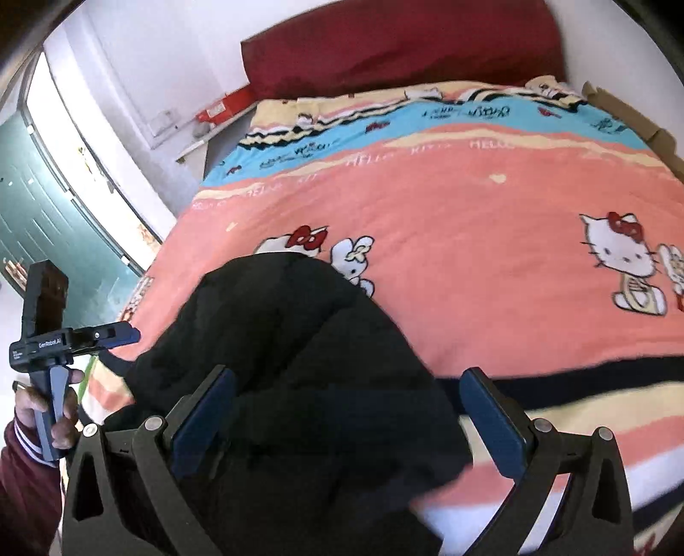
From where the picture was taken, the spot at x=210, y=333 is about 210 millimetres away.
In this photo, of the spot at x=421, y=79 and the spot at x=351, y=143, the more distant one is the spot at x=421, y=79.
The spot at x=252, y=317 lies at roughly 204 millimetres from the camera.
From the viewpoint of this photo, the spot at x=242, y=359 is 191 millimetres away.
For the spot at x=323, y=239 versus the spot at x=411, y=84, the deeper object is the spot at x=411, y=84.
